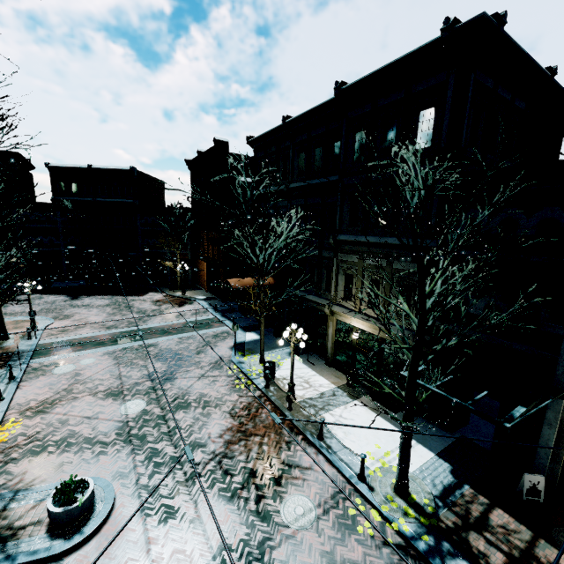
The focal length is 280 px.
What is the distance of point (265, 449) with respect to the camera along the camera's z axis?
10203 millimetres

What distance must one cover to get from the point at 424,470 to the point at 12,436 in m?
14.8

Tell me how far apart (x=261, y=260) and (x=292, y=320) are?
5923mm

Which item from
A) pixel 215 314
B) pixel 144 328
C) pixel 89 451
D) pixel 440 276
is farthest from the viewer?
pixel 215 314

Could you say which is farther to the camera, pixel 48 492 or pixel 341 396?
pixel 341 396

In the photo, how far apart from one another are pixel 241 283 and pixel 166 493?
38.9ft

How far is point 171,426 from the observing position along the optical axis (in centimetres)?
1120

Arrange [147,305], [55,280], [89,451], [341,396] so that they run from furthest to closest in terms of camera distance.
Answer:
[55,280], [147,305], [341,396], [89,451]

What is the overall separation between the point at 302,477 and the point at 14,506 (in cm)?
816

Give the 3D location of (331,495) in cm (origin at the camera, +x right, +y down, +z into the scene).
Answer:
(151, 647, 854)

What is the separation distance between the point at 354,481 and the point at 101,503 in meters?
7.41

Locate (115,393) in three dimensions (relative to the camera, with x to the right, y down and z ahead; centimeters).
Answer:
(-781, 524, 1325)

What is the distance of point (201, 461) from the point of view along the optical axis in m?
9.62

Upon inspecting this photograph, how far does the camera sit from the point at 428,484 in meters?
8.87

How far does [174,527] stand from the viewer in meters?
7.51

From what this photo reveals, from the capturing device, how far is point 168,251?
119 feet

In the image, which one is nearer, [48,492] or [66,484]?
[66,484]

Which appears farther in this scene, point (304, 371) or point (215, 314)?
point (215, 314)

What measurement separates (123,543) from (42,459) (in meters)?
4.75

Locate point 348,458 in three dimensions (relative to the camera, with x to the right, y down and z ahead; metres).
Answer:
(2.30, 6.11, 9.75)

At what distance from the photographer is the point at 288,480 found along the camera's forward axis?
354 inches

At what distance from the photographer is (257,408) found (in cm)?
1250

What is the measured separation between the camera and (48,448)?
993 centimetres
